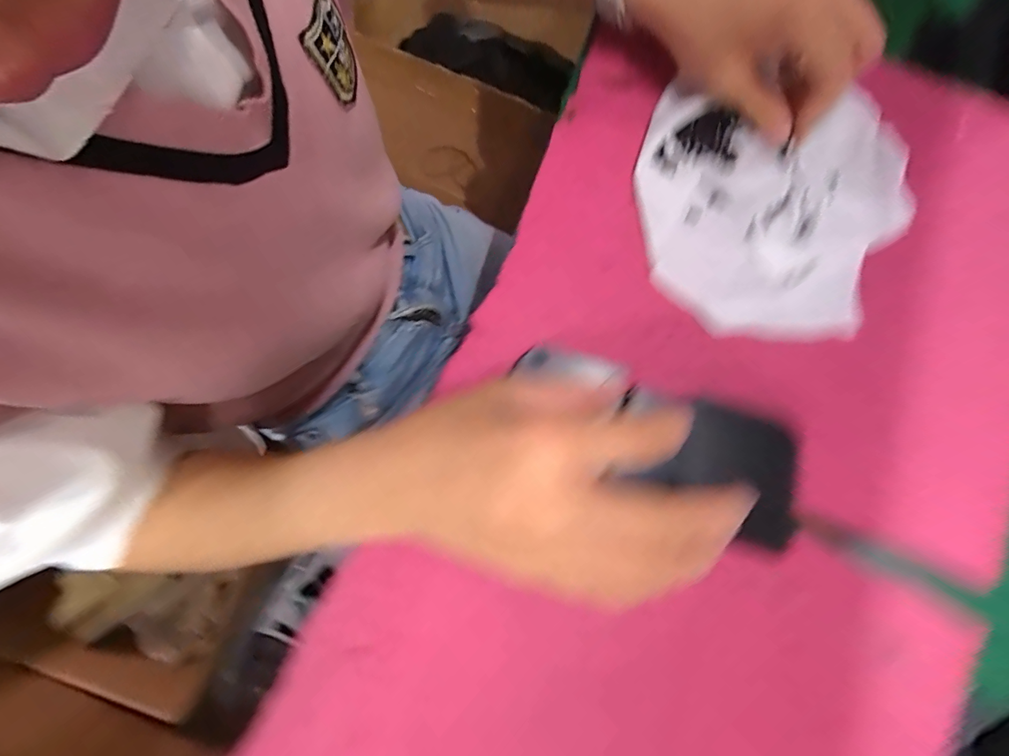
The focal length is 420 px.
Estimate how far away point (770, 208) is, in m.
0.25
